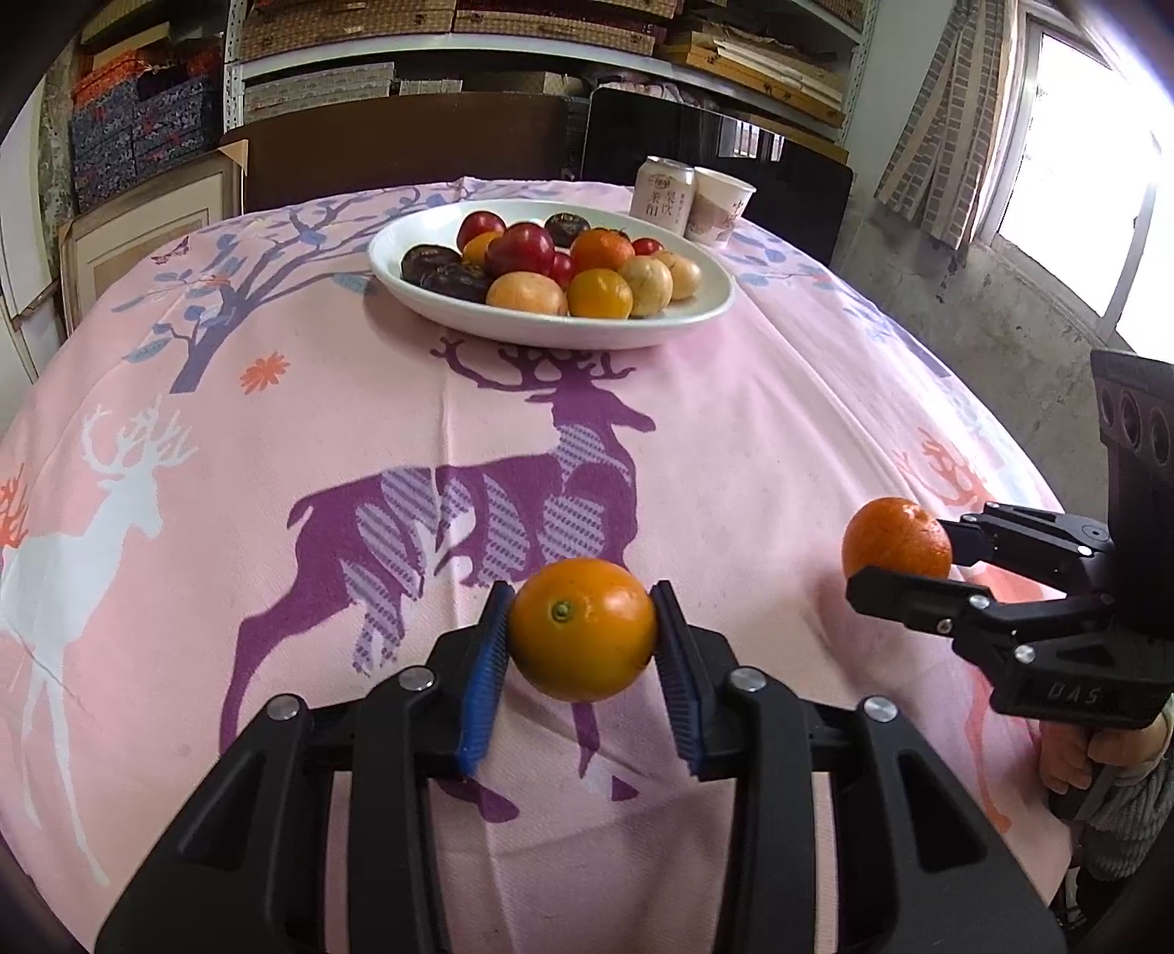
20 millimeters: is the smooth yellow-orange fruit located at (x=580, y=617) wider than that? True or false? True
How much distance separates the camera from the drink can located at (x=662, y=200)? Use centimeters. The camera sees the drink can located at (x=662, y=200) at a depth of 40.3 centimeters.
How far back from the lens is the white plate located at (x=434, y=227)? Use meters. Seen from the camera, the white plate located at (x=434, y=227) lies at a depth of 0.315 meters.
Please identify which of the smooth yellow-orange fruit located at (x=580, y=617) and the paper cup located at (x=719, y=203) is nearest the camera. Of the two, the smooth yellow-orange fruit located at (x=580, y=617) and the paper cup located at (x=719, y=203), the one nearest the camera is the smooth yellow-orange fruit.
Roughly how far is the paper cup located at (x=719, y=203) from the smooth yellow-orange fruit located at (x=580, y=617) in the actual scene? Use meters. The paper cup located at (x=719, y=203) and the smooth yellow-orange fruit located at (x=580, y=617) are 0.484 meters apart.
